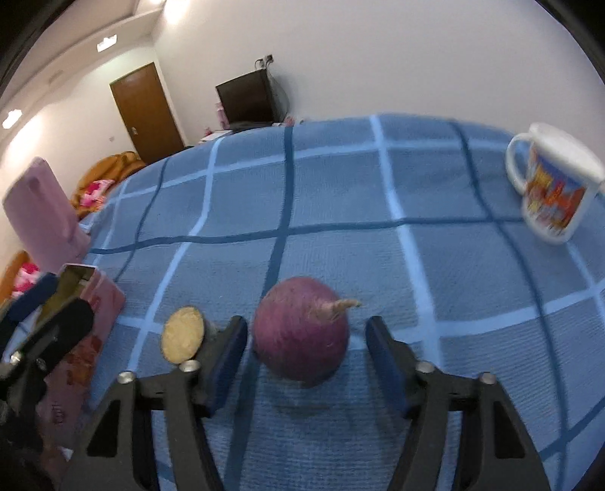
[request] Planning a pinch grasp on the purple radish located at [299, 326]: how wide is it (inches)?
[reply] About 1.8 inches across.
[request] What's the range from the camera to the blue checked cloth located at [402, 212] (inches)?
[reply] Depth: 7.7 inches.
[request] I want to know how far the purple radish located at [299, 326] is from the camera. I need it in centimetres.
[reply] Looks like 9.2 centimetres.
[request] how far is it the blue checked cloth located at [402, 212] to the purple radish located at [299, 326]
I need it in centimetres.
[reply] Straight line: 15.5 centimetres.
